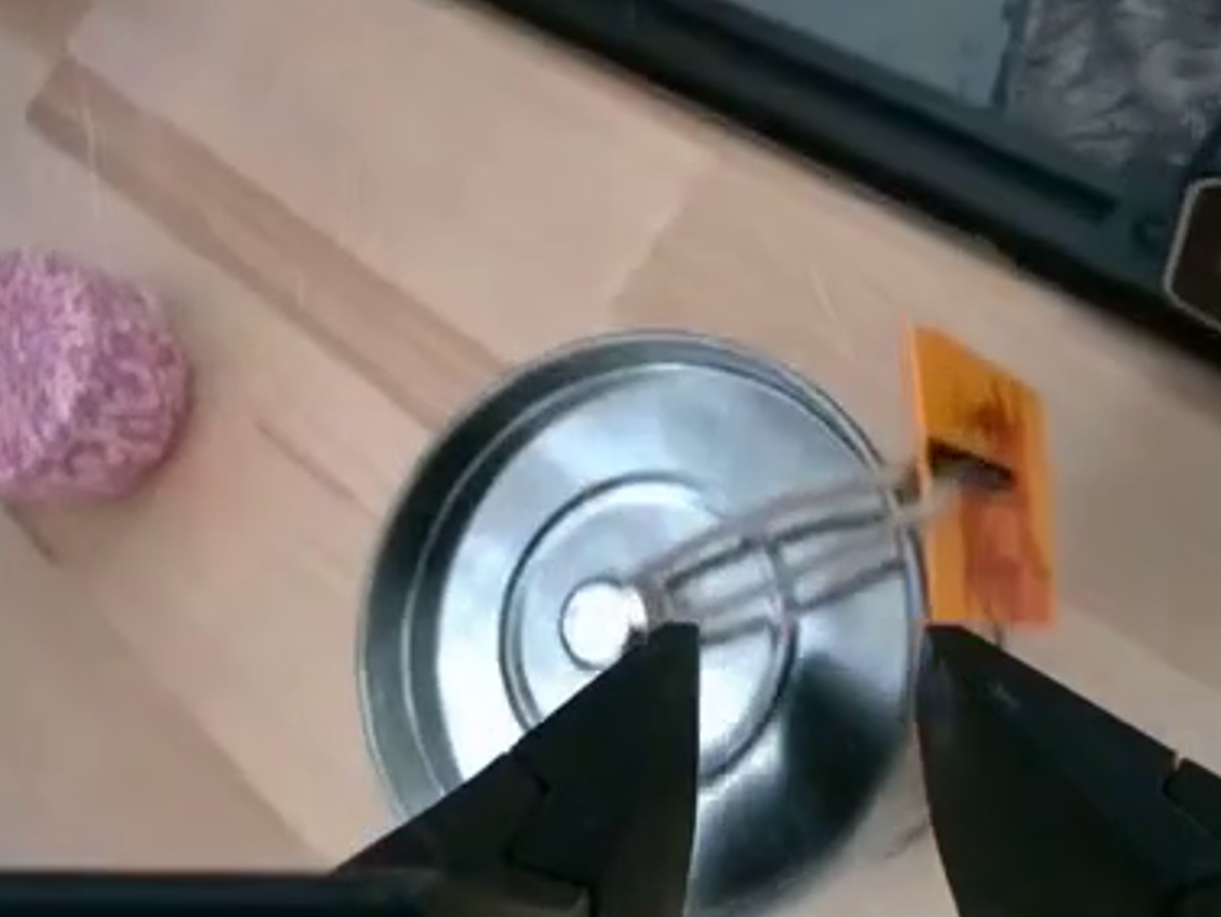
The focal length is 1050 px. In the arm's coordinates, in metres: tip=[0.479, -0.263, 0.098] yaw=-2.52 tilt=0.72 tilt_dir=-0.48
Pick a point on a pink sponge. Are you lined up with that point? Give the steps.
Pink sponge: pixel (56, 367)
Where the gripper would land, going straight down: (963, 723)
Gap right in the picture: about -0.201 m
Gap up in the picture: about 0.086 m
Picture right, in the arm's axes = (cos(yaw), sin(yaw)) = (cos(-2.52), sin(-2.52)) = (-0.813, -0.582)
Picture up, in the arm's axes = (-sin(yaw), cos(yaw)) = (0.582, -0.813)
Move = gap right * picture right + gap up * picture up = -0.201 * (-0.813, -0.582) + 0.086 * (0.582, -0.813) = (0.213, 0.047) m
New position = tip + move = (0.479, -0.263) + (0.213, 0.047) = (0.692, -0.216) m
Distance to move = sqrt(0.213^2 + 0.047^2) = 0.218 m
Lined up (within 0.02 m)? 0.218 >= 0.02, so no
